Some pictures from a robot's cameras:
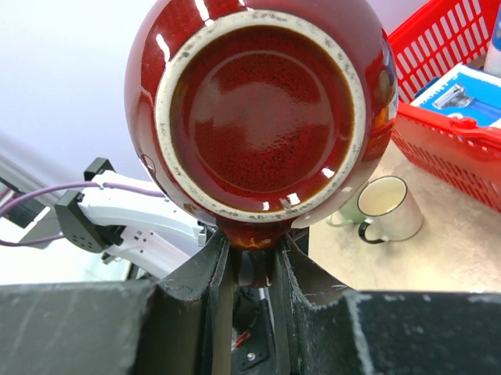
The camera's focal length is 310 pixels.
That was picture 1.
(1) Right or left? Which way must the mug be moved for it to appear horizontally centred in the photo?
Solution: Left
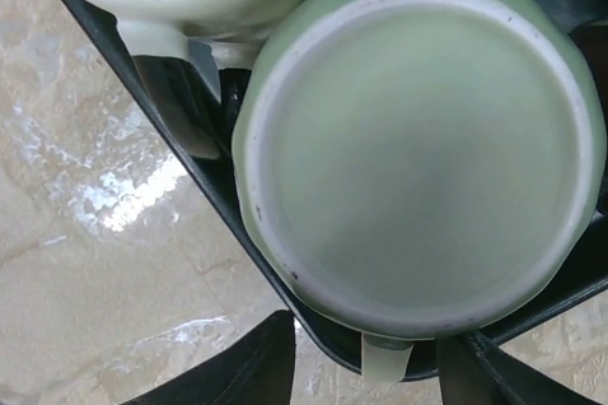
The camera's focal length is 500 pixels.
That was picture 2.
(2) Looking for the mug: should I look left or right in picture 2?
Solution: Right
